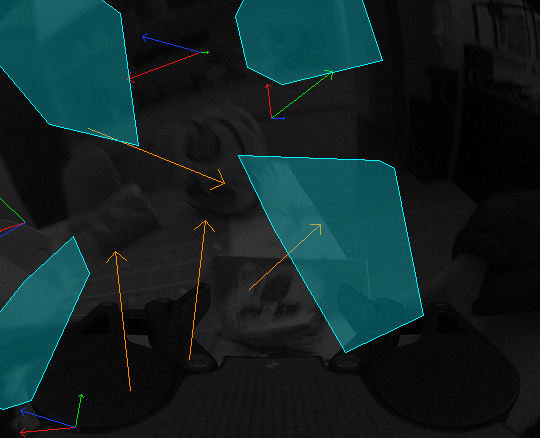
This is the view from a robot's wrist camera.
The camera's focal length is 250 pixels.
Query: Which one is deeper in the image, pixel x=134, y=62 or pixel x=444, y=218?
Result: Pixel x=444, y=218.
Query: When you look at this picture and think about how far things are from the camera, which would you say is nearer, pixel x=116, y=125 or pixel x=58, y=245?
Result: Pixel x=58, y=245 sits closer.
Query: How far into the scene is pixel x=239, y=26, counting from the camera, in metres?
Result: Approximately 1.083 m.
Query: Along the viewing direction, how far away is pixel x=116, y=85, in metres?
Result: It's about 1.171 m away.
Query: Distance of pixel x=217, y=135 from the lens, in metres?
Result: I'd estimate 0.412 m.
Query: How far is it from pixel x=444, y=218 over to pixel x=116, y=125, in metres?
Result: ~2.185 m
